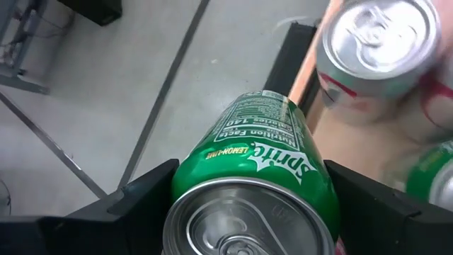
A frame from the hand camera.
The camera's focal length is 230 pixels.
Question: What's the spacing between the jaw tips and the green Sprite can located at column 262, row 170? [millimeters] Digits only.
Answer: 41

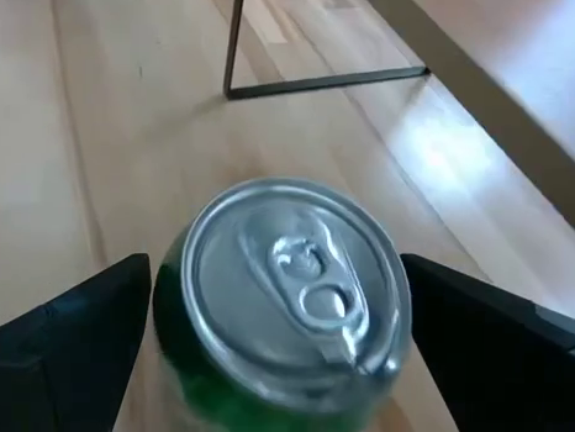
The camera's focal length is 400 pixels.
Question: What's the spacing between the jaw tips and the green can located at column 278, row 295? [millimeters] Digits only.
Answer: 26

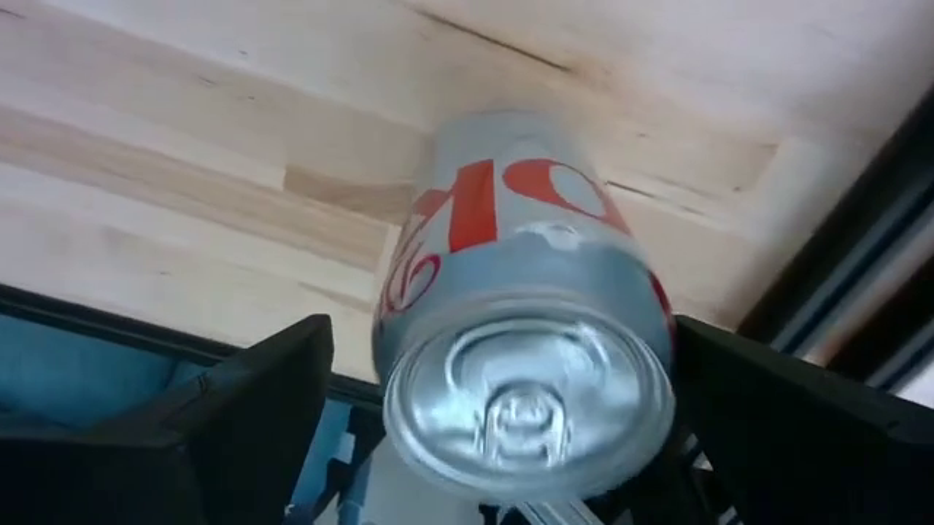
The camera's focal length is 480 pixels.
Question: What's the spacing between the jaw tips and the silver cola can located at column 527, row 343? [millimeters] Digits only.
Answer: 19

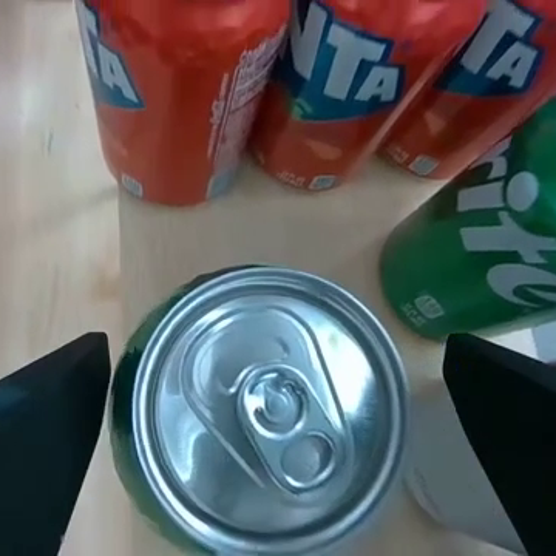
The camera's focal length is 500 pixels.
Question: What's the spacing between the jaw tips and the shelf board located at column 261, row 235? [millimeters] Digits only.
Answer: 131

